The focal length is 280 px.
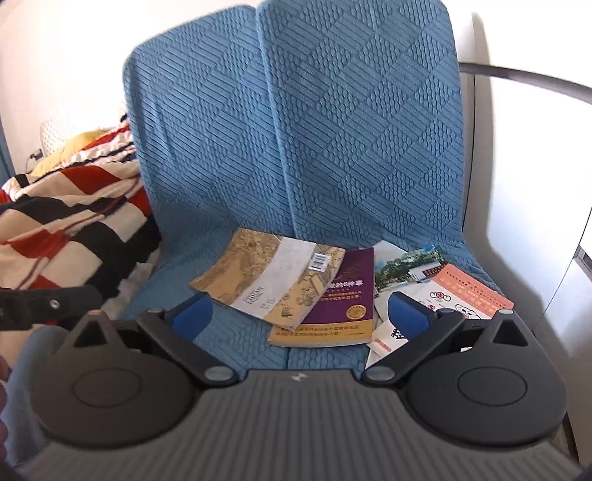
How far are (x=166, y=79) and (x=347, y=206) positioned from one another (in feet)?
1.455

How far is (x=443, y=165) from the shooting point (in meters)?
0.420

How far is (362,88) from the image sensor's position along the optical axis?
38.1cm

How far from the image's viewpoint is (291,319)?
1.305 feet

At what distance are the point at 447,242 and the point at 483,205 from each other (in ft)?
0.522

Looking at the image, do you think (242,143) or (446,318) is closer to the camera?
(446,318)

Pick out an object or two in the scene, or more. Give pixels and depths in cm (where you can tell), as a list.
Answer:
- painted cover [266,274]: 48.8 cm
- grey rail [525,78]
- blue sofa seat [192,259]: 58.0 cm

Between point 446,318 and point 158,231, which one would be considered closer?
point 446,318

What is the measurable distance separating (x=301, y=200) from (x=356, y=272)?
15.5 cm

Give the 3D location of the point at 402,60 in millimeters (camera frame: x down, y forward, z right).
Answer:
(-274, 353, 163)

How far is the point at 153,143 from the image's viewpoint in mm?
504

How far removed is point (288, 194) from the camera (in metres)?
0.470

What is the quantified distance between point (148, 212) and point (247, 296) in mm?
358

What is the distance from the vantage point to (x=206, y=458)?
0.032 metres

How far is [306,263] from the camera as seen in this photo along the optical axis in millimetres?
477

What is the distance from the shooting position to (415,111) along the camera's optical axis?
0.387 m

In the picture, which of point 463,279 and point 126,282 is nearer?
point 463,279

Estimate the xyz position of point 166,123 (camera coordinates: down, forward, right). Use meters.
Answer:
(-0.224, 0.481, -0.277)
